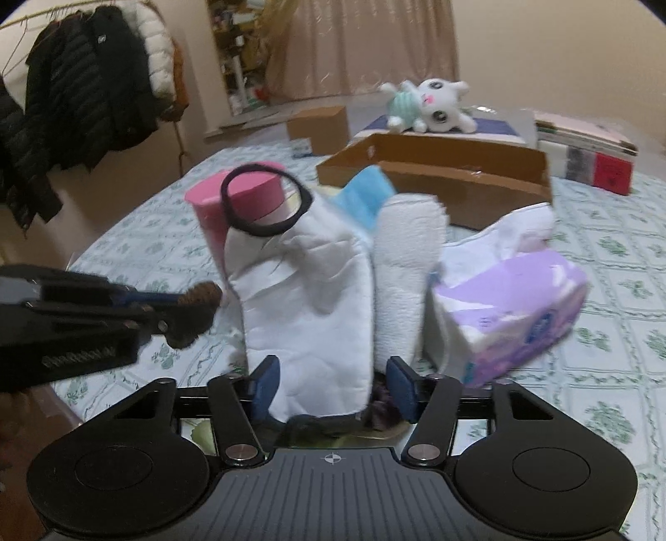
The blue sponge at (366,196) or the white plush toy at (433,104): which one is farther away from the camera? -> The white plush toy
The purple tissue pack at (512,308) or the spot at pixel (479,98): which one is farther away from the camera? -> The spot at pixel (479,98)
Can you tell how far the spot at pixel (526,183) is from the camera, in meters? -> Around 0.448 meters
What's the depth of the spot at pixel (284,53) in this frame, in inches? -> Around 71.6 inches
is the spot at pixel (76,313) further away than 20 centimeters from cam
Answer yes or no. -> No
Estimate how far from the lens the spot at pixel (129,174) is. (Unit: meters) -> Around 1.238 meters
